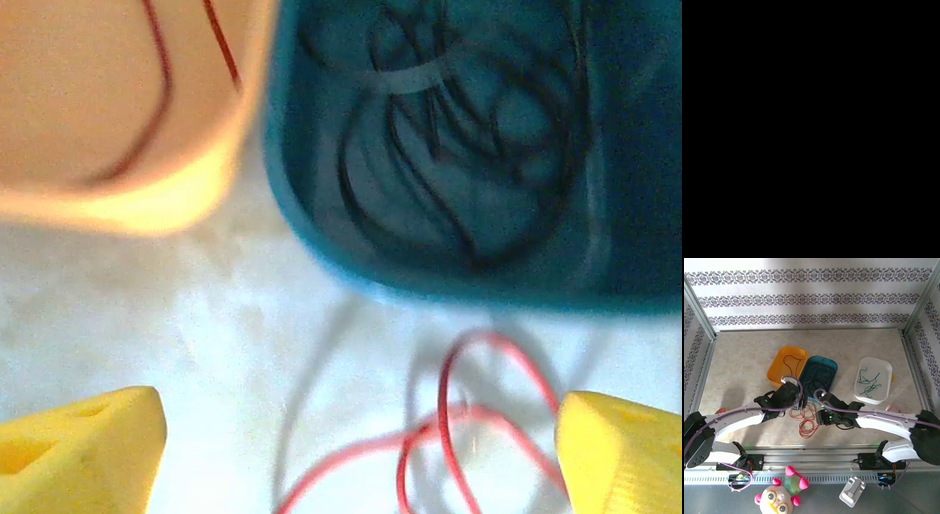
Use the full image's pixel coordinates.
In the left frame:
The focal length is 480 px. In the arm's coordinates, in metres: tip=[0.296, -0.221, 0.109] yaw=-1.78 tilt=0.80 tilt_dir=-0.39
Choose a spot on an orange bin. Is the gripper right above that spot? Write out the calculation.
Orange bin: pixel (136, 206)
Going straight down, the gripper lands at: (314, 409)
Error right in the picture ~ -0.056 m
Error up in the picture ~ 0.052 m
Picture right, in the arm's axes = (cos(yaw), sin(yaw)) = (cos(-1.78), sin(-1.78)) = (-0.208, -0.978)
Picture up, in the arm's axes = (-sin(yaw), cos(yaw)) = (0.978, -0.208)
Move = error right * picture right + error up * picture up = -0.056 * (-0.208, -0.978) + 0.052 * (0.978, -0.208) = (0.063, 0.044) m
New position = tip + move = (0.296, -0.221) + (0.063, 0.044) = (0.359, -0.177) m
Length of the move = sqrt(0.063**2 + 0.044**2) = 0.077 m
Lined up (within 0.02 m)? 0.077 >= 0.02, so no
